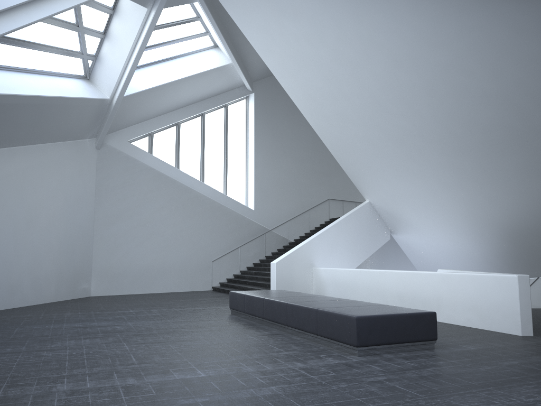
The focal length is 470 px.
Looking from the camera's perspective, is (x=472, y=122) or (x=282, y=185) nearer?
(x=472, y=122)

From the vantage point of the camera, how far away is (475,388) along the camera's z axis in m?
5.07

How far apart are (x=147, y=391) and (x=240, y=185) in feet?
59.8

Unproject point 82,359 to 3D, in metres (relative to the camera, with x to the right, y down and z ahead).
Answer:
(-2.63, 2.18, 6.55)

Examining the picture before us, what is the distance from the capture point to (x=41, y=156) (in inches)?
582

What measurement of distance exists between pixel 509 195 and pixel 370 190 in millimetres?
6850

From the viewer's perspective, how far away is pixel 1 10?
9.30 m

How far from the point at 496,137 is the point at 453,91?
4.53ft

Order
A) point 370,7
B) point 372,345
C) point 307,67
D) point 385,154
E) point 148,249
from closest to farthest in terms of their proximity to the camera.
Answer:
point 372,345 < point 370,7 < point 307,67 < point 385,154 < point 148,249

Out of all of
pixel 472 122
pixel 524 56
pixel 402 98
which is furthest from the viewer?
pixel 402 98

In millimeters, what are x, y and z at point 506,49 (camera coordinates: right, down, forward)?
(3949, -2564, 7826)

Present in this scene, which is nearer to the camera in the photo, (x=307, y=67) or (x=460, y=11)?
(x=460, y=11)

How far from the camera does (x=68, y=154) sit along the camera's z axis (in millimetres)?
16203

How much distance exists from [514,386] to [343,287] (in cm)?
899

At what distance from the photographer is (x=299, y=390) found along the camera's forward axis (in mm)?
4974

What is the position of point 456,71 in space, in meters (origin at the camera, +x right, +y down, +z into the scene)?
(3.63, -2.56, 9.13)

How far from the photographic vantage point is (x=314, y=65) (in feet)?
42.7

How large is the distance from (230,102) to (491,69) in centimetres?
1563

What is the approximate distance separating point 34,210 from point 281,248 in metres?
12.2

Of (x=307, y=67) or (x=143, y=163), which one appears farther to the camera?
(x=143, y=163)

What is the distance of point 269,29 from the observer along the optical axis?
13214mm

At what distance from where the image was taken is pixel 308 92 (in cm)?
1475

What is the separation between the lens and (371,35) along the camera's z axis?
33.2 ft
